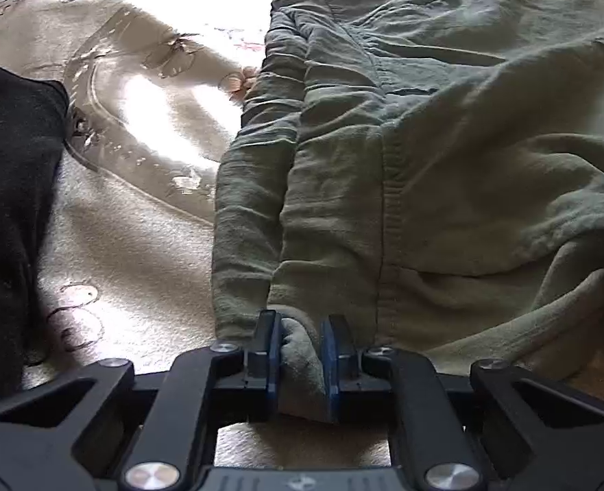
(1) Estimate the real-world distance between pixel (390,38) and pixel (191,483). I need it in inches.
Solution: 11.9 in
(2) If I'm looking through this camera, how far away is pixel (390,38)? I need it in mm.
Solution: 306 mm
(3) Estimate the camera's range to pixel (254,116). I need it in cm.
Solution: 23.4 cm
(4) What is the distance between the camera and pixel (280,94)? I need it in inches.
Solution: 9.4 in
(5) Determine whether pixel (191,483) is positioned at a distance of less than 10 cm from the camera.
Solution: yep
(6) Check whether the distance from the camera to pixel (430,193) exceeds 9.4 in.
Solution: nope
